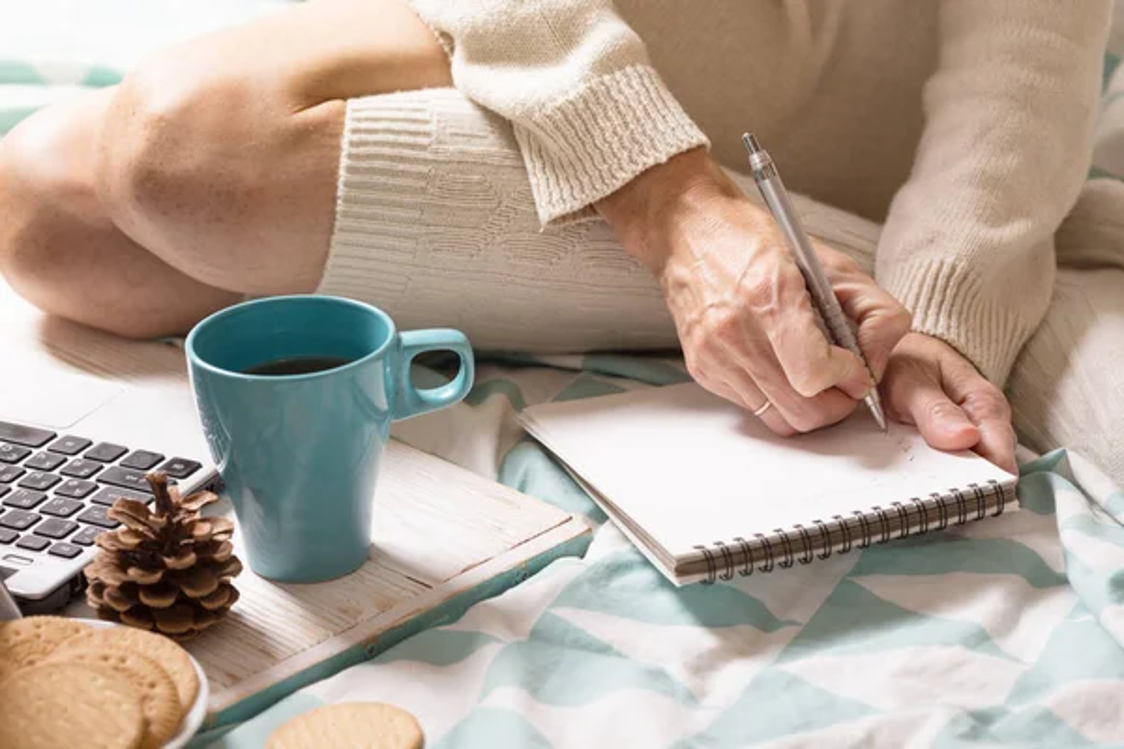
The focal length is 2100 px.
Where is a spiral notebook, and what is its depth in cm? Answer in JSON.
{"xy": [755, 482], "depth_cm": 85.4}
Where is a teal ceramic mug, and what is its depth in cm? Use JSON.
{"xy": [310, 422], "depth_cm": 76.7}
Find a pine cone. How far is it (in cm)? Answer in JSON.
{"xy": [165, 564], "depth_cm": 77.1}
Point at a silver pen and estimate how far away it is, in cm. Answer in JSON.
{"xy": [806, 261], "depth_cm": 87.4}
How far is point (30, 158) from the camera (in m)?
1.012
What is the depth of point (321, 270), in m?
0.964
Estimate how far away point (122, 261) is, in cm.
100.6
